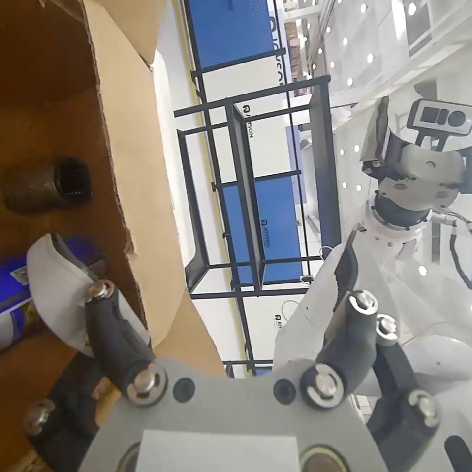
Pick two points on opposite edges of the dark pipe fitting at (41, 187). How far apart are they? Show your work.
Actual size ≈ 7.6 cm
Endpoints: (3, 197), (90, 176)
Apparent size = sqrt((90 - 3)^2 + (197 - 176)^2) = 89 px
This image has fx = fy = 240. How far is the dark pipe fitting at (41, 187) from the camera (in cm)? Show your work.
Depth = focal length * actual size / apparent size = 240 * 7.6 / 89 = 20.5 cm
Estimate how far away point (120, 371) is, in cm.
6.5
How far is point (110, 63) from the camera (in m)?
0.12
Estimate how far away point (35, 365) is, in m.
0.17
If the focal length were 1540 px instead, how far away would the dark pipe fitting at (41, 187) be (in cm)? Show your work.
Depth = focal length * actual size / apparent size = 1540 * 7.6 / 89 = 131.5 cm
